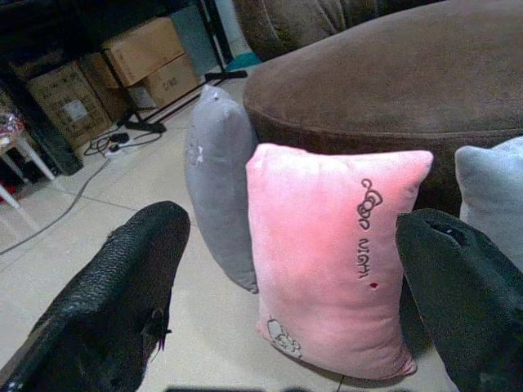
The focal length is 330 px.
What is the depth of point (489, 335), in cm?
6.5
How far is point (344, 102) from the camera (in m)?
0.45
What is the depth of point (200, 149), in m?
0.57
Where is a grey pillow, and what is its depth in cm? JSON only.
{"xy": [221, 142], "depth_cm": 54.6}
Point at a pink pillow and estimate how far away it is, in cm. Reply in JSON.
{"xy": [324, 211], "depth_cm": 41.5}
